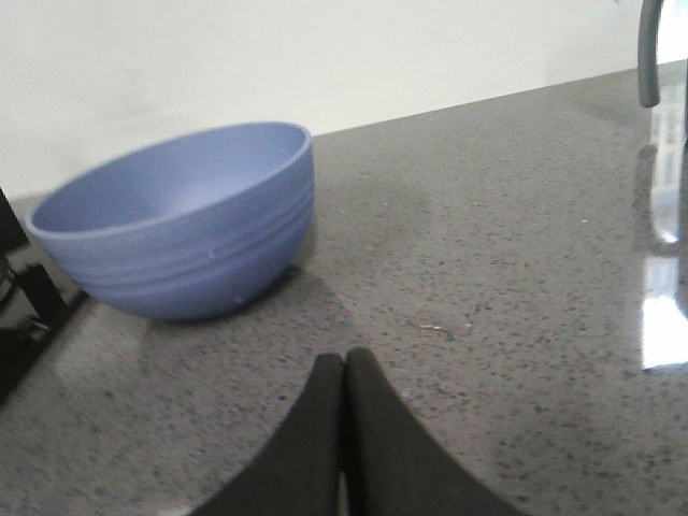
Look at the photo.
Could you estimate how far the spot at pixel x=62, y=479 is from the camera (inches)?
It's about 8.1 inches away.
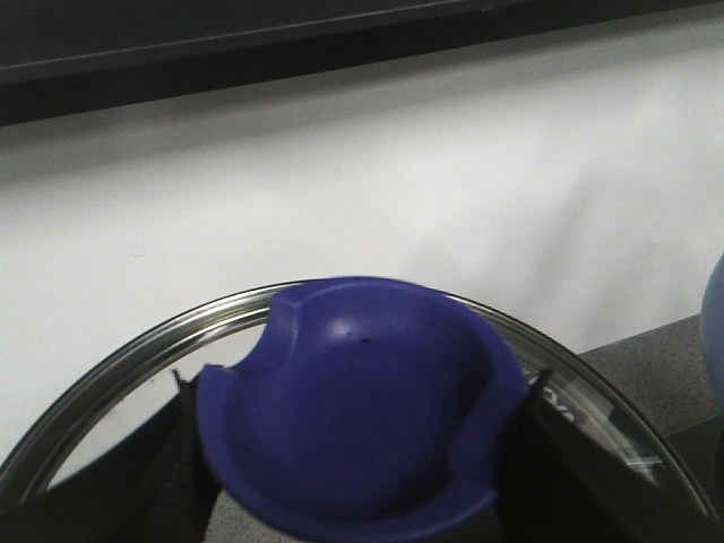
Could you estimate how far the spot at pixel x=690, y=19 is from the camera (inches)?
It's about 15.2 inches away.
